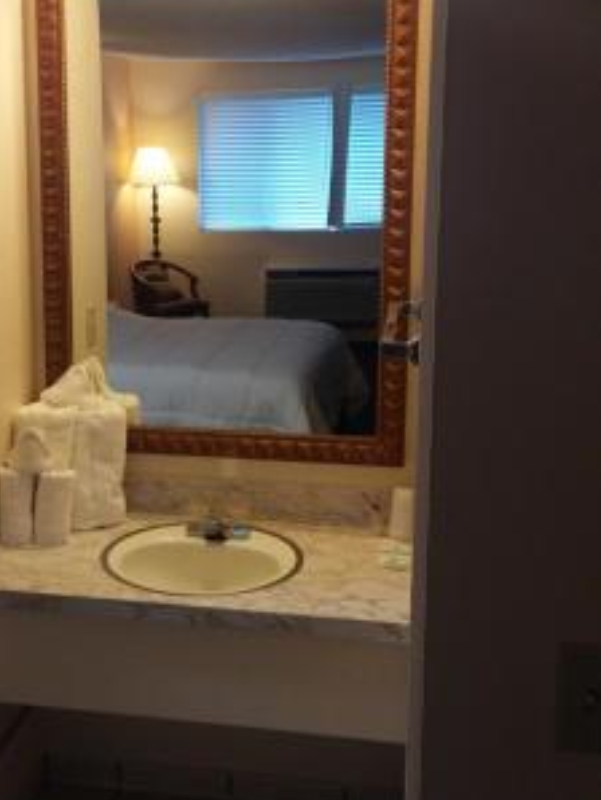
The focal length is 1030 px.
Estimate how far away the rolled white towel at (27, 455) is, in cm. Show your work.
Edge pixels: (31, 427), (31, 476)
Real span ≈ 11.1 cm
Apparent span = 476 - 427 = 49 px
Depth = focal length × real span / apparent span = 1030 × 11.1 / 49 = 233.3 cm
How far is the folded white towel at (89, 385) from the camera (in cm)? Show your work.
Edge pixels: (40, 393), (139, 414)
Real span ≈ 24.2 cm
Apparent span = √((139 - 40)² + (414 - 393)²) = 101 px
Depth = focal length × real span / apparent span = 1030 × 24.2 / 101 = 246.8 cm
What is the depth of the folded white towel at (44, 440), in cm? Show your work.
Edge pixels: (10, 435), (75, 435)
Real span ≈ 14.9 cm
Apparent span = 75 - 10 = 65 px
Depth = focal length × real span / apparent span = 1030 × 14.9 / 65 = 236.1 cm
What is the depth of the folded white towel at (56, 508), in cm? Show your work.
Edge pixels: (54, 470), (50, 547)
Real span ≈ 17.6 cm
Apparent span = √((54 - 50)² + (547 - 470)²) = 77 px
Depth = focal length × real span / apparent span = 1030 × 17.6 / 77 = 235.4 cm
